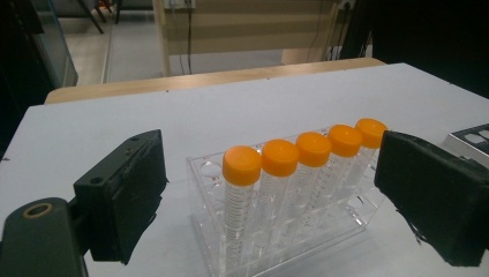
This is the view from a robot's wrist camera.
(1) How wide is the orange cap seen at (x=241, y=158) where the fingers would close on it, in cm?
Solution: 2.0 cm
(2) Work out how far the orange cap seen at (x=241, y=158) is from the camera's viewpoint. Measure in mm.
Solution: 132 mm
